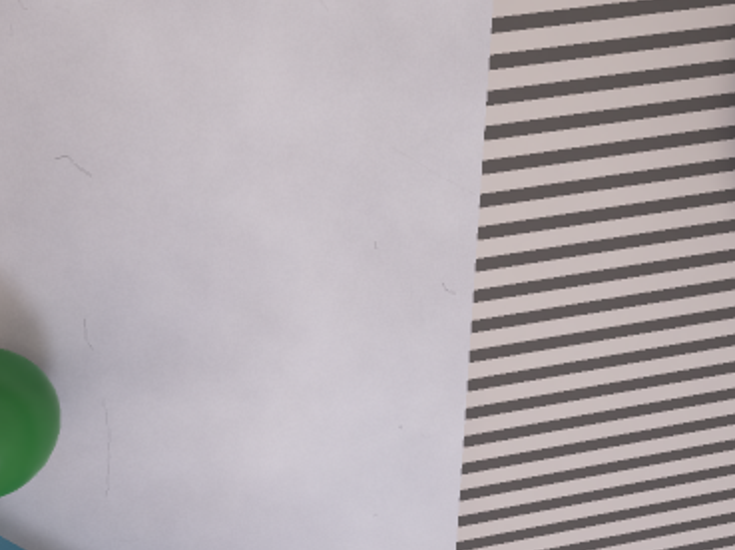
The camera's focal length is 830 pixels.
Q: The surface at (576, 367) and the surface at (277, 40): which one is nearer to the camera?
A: surface at (277, 40)
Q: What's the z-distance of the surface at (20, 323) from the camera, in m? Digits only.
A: 0.234
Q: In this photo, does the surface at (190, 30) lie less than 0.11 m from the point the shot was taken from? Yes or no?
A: no
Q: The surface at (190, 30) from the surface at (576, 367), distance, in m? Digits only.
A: 0.153
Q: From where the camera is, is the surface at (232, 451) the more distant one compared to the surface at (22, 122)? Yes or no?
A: yes
